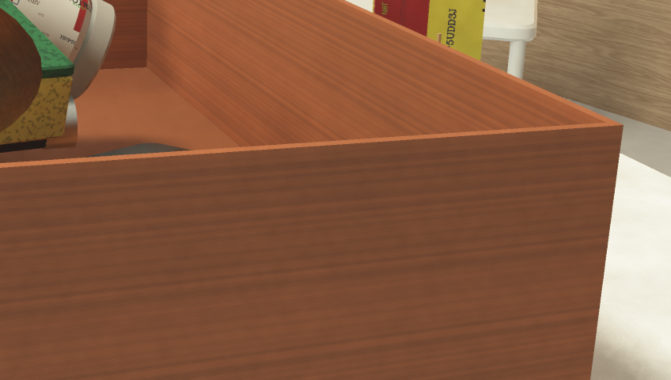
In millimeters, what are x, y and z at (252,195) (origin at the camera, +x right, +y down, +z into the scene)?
(-26, 2, 388)

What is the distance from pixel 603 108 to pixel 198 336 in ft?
10.80

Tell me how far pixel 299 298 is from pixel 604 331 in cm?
20.8

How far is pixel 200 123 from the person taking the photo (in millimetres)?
844

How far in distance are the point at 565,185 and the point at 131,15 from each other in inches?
23.56

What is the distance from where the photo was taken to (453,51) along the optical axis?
537 millimetres

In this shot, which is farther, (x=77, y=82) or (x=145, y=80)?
(x=145, y=80)

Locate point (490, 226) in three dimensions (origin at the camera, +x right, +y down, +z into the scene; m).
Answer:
(0.052, 0.012, 0.428)

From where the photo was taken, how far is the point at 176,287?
38.8 centimetres

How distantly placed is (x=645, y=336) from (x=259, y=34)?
0.30 meters

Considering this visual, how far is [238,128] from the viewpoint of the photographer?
79.8 centimetres

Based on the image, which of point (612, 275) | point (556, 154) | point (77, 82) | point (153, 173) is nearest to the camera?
point (153, 173)

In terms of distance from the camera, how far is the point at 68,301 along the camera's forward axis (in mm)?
375

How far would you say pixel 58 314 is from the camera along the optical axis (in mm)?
375

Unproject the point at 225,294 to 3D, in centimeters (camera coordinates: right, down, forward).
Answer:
(-3.4, 3.3, 39.6)

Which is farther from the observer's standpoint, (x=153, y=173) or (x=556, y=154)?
(x=556, y=154)

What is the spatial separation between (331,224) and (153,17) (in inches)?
23.17

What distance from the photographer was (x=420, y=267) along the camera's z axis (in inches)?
16.60

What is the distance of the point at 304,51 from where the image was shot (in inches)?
27.07

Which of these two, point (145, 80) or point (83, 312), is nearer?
point (83, 312)

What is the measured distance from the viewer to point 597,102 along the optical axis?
11.789 ft

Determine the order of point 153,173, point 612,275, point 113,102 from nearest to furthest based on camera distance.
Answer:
point 153,173 → point 612,275 → point 113,102

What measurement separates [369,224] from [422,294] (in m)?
0.03
